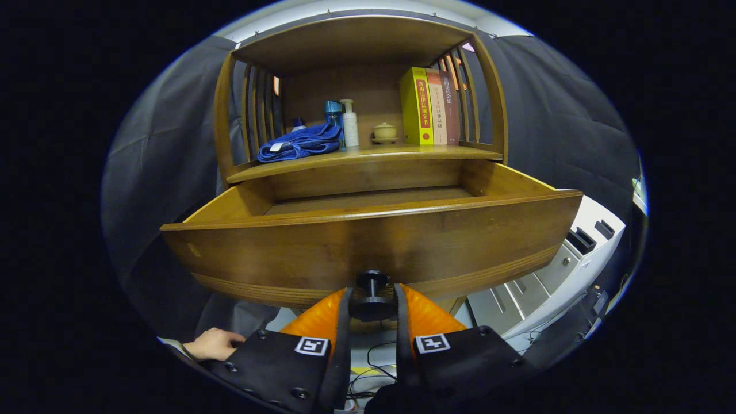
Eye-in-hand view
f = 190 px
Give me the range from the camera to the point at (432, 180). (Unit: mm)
477 mm, roughly.

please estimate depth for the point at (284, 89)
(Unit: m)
About 0.51 m from the camera.

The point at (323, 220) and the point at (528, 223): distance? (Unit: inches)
Roughly 7 in in a straight line.

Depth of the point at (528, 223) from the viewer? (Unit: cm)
Looks like 14 cm.

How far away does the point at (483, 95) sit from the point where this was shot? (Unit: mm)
The camera is 700 mm from the point at (483, 95).

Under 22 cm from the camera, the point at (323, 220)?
Yep.

